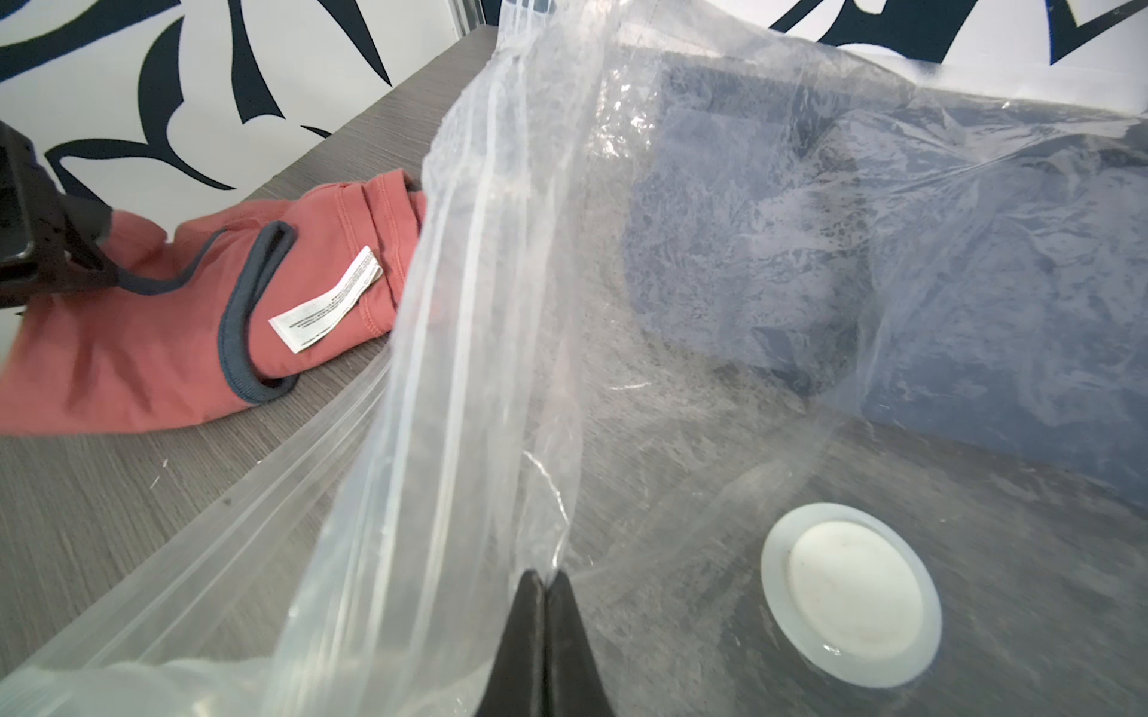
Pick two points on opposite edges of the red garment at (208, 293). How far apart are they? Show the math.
Real span ≈ 12.4 cm
Opposite edges: (198, 219), (226, 414)
Span in the image = √((226 - 198)² + (414 - 219)²) = 197 px
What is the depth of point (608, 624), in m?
0.165
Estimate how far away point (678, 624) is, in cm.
16.1
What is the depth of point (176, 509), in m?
0.233
